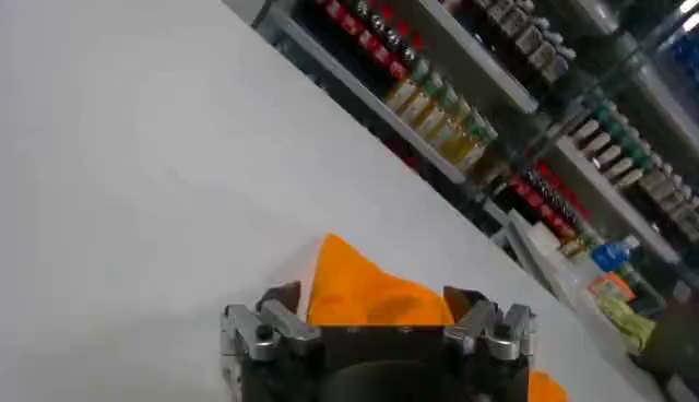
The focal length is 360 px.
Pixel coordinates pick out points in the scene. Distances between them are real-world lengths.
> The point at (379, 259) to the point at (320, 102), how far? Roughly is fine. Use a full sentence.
The estimated distance from the point at (320, 102) to the point at (379, 259) is 31 cm.
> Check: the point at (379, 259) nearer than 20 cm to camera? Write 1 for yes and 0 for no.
0
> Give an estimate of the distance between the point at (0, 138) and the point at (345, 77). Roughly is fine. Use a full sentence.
The point at (0, 138) and the point at (345, 77) are 114 cm apart.
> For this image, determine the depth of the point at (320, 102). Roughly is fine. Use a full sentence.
From the lens, the point at (320, 102) is about 56 cm away.
